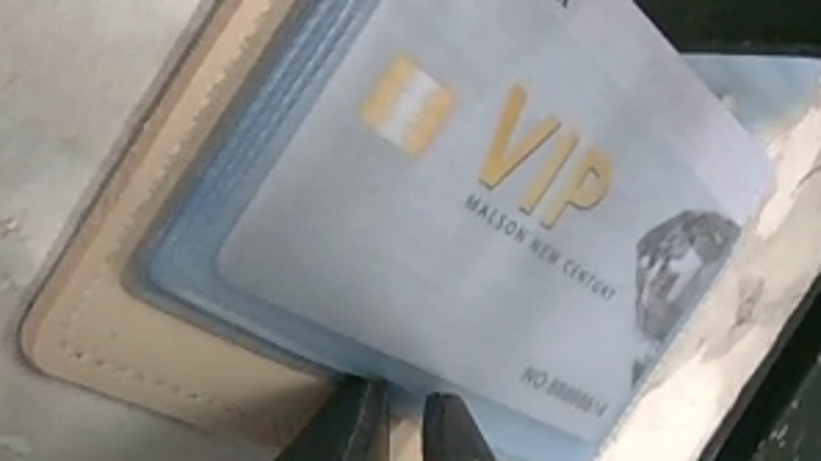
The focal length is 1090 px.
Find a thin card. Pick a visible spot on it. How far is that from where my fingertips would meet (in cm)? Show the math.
Where the fingertips would meet: at (394, 420), depth ~ 14.9 cm
Thin card: at (510, 194), depth ~ 14.1 cm
Forward = object depth - fingertip depth = 14.1 - 14.9 = -0.8 cm
Right of the fingertips ~ 1.5 cm
Down from the fingertips ~ -3.0 cm
Distance = sqrt(forward**2 + right**2 + down**2) = sqrt((-0.8)**2 + 1.5**2 + (-3.0)**2) = 3.4 cm
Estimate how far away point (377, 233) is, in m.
0.132
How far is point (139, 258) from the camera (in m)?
0.121
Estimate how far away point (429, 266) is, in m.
0.139
